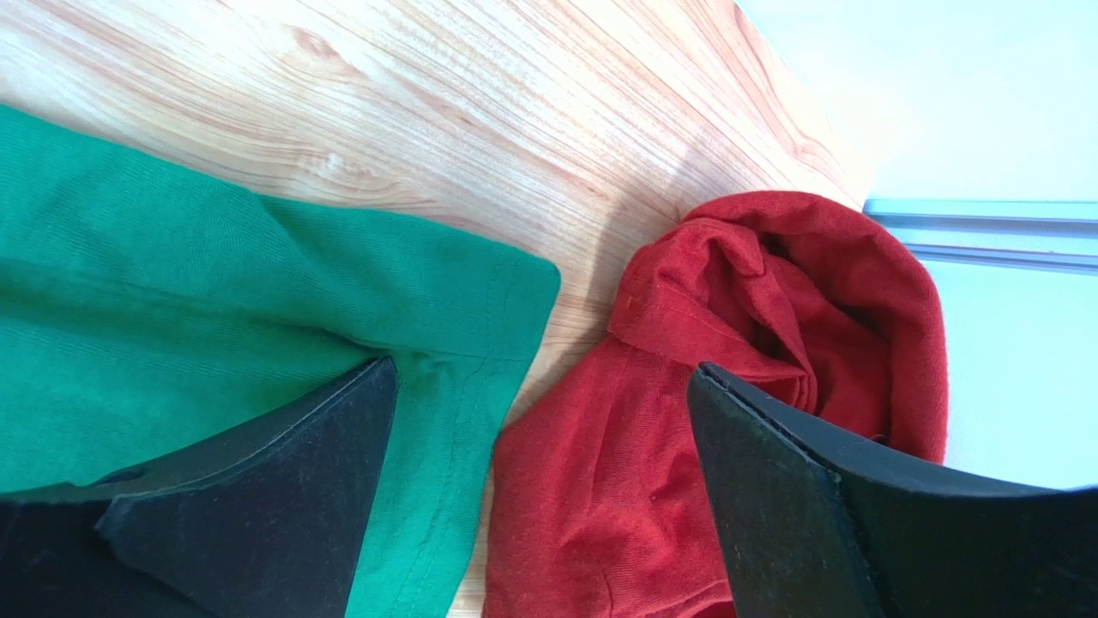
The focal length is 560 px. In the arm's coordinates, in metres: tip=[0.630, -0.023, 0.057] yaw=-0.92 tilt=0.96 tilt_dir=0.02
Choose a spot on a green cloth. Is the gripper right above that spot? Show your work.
Green cloth: pixel (200, 294)
Spot straight below the gripper: (486, 353)
Gap right in the image ≈ -0.074 m
Gap up in the image ≈ 0.025 m
Image right, in the arm's axes = (cos(yaw), sin(yaw)) = (cos(-0.92), sin(-0.92)) = (0.606, -0.796)
Image up, in the arm's axes = (-sin(yaw), cos(yaw)) = (0.796, 0.606)
Move = gap right × image right + gap up × image up = -0.074 × (0.606, -0.796) + 0.025 × (0.796, 0.606) = (-0.025, 0.074) m
Target = tip + move = (0.630, -0.023) + (-0.025, 0.074) = (0.605, 0.051) m
Length of the move = √((-0.025)² + 0.074²) = 0.078 m
Lined up (within 0.02 m)? 0.078 ≥ 0.02, so no
